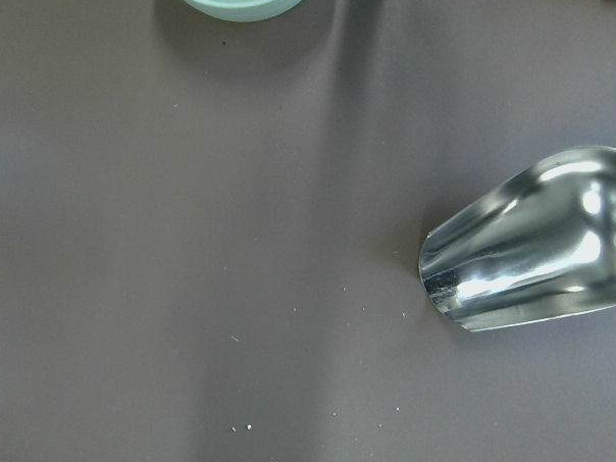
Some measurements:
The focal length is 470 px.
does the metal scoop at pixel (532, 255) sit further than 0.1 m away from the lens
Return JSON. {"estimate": true}
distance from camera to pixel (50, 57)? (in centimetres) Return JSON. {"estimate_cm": 35.8}
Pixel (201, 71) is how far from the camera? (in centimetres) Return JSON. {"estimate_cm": 34.8}
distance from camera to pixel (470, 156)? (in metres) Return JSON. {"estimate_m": 0.328}
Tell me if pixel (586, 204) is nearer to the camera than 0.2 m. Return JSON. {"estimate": false}
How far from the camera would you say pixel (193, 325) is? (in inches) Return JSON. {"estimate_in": 13.1}
